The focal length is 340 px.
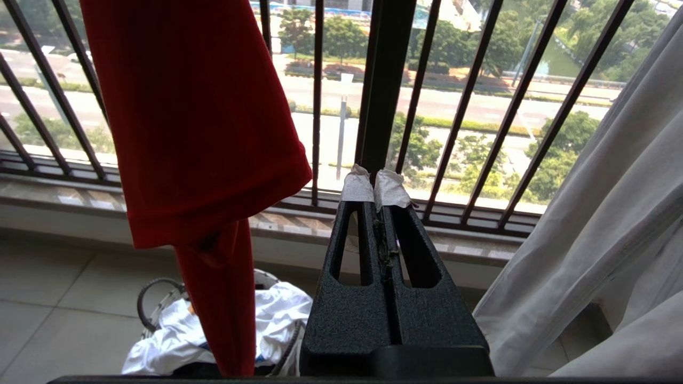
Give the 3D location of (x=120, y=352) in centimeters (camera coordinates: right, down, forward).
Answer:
(-57.0, 43.2, 93.1)

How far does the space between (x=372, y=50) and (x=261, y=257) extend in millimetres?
662

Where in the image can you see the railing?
(460, 108)

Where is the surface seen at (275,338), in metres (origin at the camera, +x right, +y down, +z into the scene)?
(-0.123, 0.305, 0.721)

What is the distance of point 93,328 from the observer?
3.190 feet

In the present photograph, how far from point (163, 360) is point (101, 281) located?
549 millimetres

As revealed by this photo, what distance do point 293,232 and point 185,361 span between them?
1.290 feet

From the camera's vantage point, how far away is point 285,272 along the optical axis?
105.9 cm

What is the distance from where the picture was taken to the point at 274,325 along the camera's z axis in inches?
29.08

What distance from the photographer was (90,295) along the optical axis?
1032 millimetres

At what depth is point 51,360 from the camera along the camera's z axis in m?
0.928

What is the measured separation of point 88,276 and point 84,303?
0.090 m

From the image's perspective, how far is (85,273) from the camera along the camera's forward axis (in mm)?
1079

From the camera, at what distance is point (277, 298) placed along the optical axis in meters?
0.786

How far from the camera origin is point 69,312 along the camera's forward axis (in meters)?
1.005
